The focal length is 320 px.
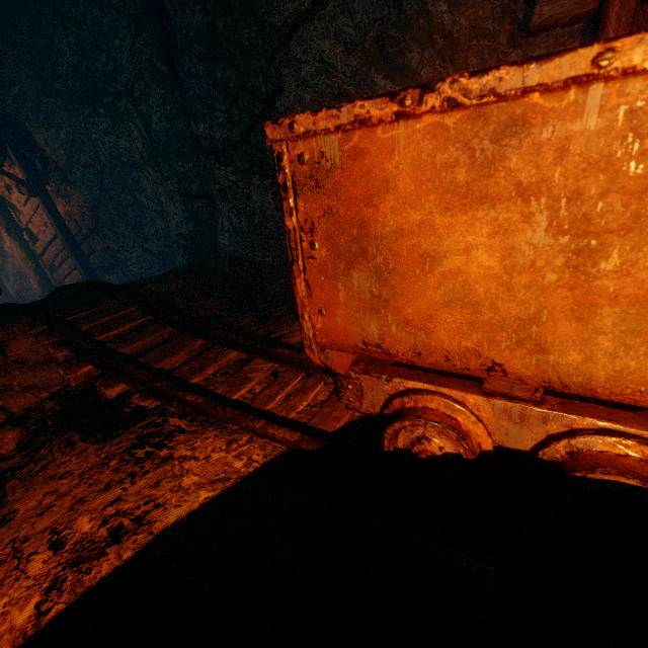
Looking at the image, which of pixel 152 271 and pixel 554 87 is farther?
pixel 152 271

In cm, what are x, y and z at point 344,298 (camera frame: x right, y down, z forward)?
(6, -8, 100)

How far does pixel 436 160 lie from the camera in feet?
2.39

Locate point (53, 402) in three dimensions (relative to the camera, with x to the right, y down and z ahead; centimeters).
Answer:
(-200, 58, 239)

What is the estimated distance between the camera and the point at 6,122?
6.05 metres

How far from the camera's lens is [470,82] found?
0.63 metres

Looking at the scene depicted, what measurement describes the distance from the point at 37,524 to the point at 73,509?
0.13 m

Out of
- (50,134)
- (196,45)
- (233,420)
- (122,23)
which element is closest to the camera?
(233,420)

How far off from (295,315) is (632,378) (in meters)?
2.70

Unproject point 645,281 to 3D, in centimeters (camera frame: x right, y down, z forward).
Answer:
(63, -8, 63)

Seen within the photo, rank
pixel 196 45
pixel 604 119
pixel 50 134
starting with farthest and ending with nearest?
1. pixel 50 134
2. pixel 196 45
3. pixel 604 119

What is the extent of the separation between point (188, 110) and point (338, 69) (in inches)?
90.5

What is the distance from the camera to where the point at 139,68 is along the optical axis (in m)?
4.51

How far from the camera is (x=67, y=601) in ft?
3.72

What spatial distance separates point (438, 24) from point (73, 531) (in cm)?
426

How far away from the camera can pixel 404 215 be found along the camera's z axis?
811 millimetres

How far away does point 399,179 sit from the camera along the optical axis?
30.8 inches

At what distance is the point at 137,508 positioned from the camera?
1.41 m

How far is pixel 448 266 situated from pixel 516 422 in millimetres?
712

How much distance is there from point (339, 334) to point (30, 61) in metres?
7.88

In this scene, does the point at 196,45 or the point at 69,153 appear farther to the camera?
the point at 69,153

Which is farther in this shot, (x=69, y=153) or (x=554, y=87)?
(x=69, y=153)

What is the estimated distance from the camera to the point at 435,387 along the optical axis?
1263 mm
